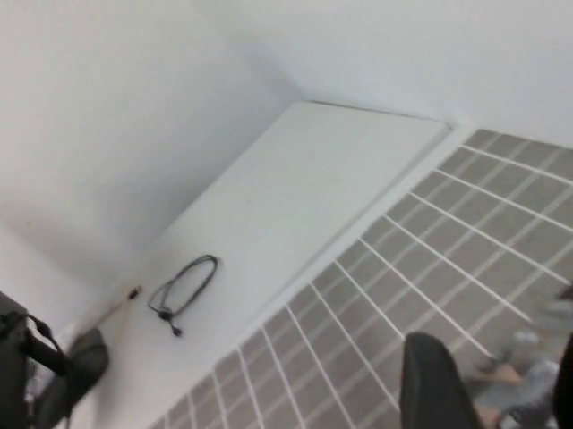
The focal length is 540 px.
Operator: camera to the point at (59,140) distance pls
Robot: About 134 cm.
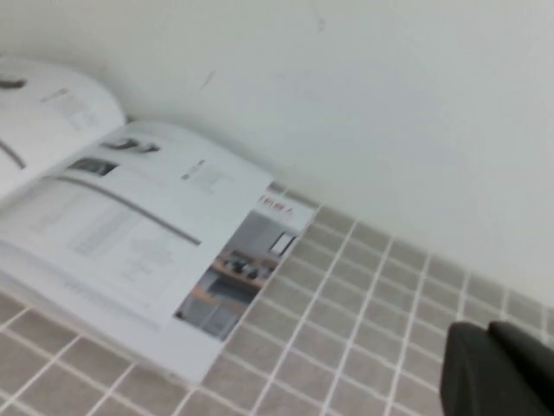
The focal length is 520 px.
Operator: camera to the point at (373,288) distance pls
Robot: About 56 cm.
